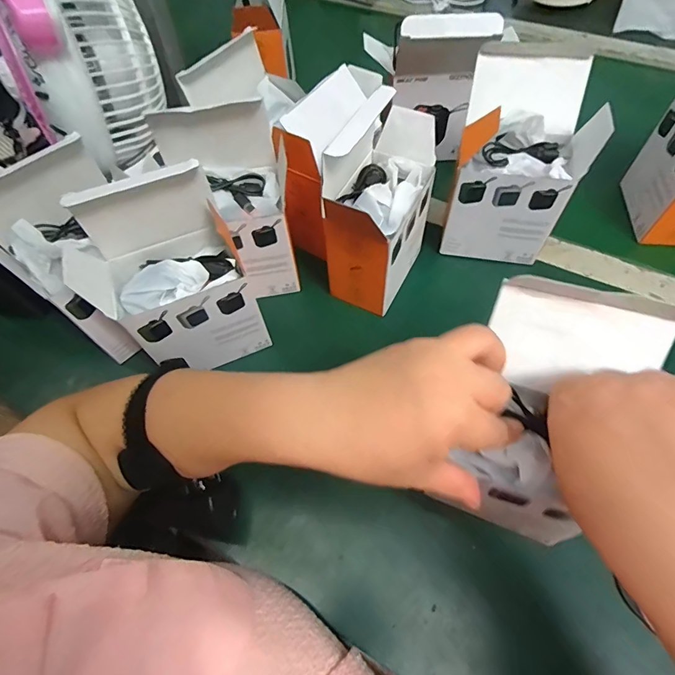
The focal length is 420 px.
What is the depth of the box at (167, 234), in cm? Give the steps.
Endpoints: (133, 175), (211, 368)
Real span ≈ 16.9 cm
Span in pixels = √((211 − 133)² + (368 − 175)²) = 208 px
Depth = focal length × real span ÷ span in pixels = 420 × 16.9 ÷ 208 = 34.1 cm
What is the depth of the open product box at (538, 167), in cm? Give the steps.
Endpoints: (555, 42), (511, 263)
Real span ≈ 21.6 cm
Span in pixels = √((555 − 511)² + (263 − 42)²) = 225 px
Depth = focal length × real span ÷ span in pixels = 420 × 21.6 ÷ 225 = 40.3 cm
